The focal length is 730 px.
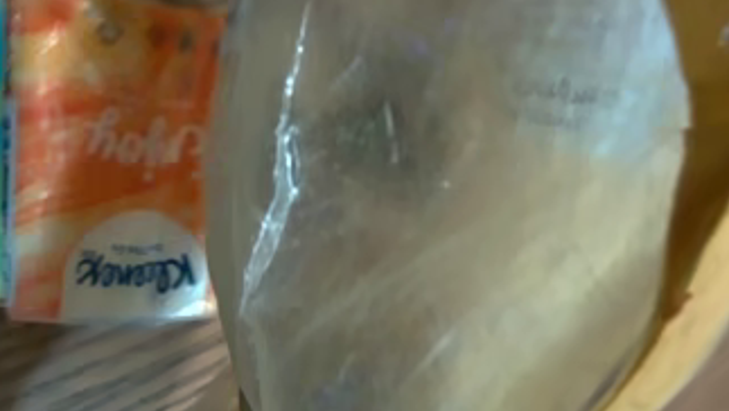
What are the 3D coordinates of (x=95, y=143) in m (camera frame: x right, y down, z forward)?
(-0.061, -0.014, 0.167)

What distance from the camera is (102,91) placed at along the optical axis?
0.548ft

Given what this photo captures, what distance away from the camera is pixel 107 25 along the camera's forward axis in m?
0.17

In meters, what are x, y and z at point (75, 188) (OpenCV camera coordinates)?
(-0.065, -0.004, 0.165)

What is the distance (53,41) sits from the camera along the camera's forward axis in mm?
159

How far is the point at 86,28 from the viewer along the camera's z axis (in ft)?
0.54

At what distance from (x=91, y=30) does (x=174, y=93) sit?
0.075 feet

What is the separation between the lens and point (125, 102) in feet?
0.56

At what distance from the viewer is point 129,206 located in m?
0.17

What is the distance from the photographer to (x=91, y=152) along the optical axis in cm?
16.7

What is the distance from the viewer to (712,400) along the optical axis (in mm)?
450

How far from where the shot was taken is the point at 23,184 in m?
0.16

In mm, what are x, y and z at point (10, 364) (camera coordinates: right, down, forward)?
(-91, 41, 184)
